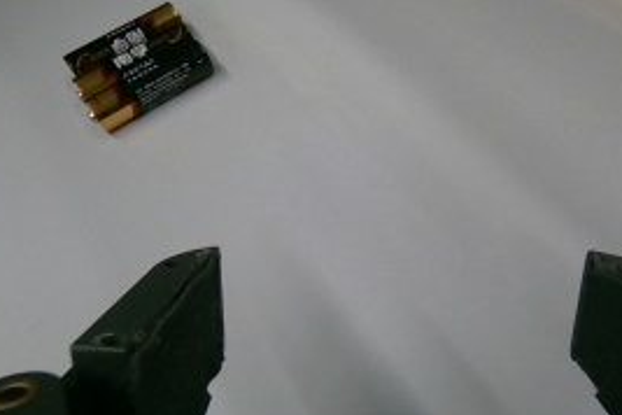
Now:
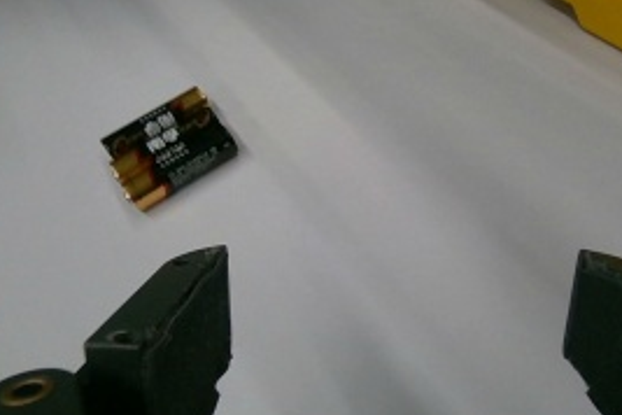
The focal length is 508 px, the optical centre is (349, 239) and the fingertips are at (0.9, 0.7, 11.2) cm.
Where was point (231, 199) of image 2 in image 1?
[205, 119]
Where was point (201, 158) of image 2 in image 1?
[172, 75]
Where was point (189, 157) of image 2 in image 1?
[159, 73]
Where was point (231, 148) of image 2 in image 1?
[205, 64]
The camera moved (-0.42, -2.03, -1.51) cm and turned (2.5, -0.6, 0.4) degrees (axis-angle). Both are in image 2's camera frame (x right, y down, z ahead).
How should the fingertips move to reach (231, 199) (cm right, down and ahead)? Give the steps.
In image 1: (205, 119)
Lens distortion: small
With the camera's turn undone = (205, 119) rotated by (-2.5, 0.6, -0.4) degrees = (211, 143)
Disparity in y = 143 − 199 = -56 px
Pixels from centre = 143 − 239 = -96 px
Depth = (focal length × move down − pixels from centre × move ahead) / disparity = (508 × (-2.03) − (-96) × (-1.51)) / (-56) = (-1031.24 − 144.96) / (-56) = -1176.2 / (-56) = 21.0 cm
Right of the camera = (x − centre x) × depth / focal length = (231 − 349) × 21.0 / 508 = -4.9 cm
Down from the camera = (y − centre y) × depth / focal length = (199 − 239) × 21.0 / 508 = -1.7 cm
Offset = (right, down, depth) − fingertips = (-4.9, -1.7, 21.0) − (0.9, 0.7, 11.2) = (-5.8, -2.4, 9.8) cm
Between the fingers? no
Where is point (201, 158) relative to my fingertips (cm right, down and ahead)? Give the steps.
In image 1: (172, 75)
Lens distortion: small
With the camera's turn undone = (172, 75) rotated by (-2.5, 0.6, -0.4) degrees = (179, 101)
Disparity in y = 101 − 158 = -57 px
Pixels from centre = 101 − 239 = -138 px
Depth = (focal length × move down − pixels from centre × move ahead) / disparity = (508 × (-2.03) − (-138) × (-1.51)) / (-57) = (-1031.24 − 208.38) / (-57) = -1239.62 / (-57) = 21.7 cm
Right of the camera = (x − centre x) × depth / focal length = (201 − 349) × 21.7 / 508 = -6.3 cm
Down from the camera = (y − centre y) × depth / focal length = (158 − 239) × 21.7 / 508 = -3.5 cm
Offset = (right, down, depth) − fingertips = (-6.3, -3.5, 21.7) − (0.9, 0.7, 11.2) = (-7.2, -4.2, 10.5) cm
Between the fingers? no
